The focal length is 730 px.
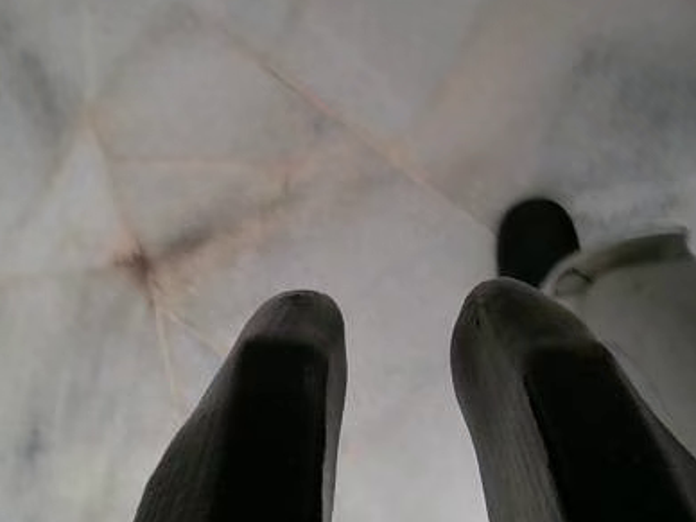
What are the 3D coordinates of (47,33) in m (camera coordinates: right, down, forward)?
(-0.293, -0.222, 0.710)

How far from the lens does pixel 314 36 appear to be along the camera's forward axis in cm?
66.4

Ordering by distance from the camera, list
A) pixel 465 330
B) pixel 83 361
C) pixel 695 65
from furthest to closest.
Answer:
pixel 83 361, pixel 695 65, pixel 465 330

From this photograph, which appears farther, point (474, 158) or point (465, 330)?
point (474, 158)

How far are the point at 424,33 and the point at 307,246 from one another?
218 mm

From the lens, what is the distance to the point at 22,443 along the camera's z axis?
749 millimetres

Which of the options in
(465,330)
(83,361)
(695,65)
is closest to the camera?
(465,330)

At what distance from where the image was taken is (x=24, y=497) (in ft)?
2.48

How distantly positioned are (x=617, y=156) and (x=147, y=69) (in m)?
0.44

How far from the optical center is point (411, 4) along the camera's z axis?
64.8 cm

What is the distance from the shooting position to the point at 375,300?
2.201 feet

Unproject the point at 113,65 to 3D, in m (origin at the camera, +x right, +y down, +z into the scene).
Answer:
(-0.224, -0.187, 0.699)

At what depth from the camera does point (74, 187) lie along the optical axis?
715 mm

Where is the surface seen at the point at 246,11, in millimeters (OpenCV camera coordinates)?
(-94, -229, 673)

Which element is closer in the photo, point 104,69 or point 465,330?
point 465,330

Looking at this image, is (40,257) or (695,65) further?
(40,257)

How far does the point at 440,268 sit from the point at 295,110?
0.20m

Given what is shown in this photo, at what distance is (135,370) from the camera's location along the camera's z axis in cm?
71.9

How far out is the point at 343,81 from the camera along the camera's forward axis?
2.173ft

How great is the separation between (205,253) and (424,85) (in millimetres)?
256

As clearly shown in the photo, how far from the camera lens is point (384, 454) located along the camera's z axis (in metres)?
0.68

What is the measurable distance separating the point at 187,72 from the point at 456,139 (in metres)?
0.26

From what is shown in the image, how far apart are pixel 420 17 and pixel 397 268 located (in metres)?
0.22
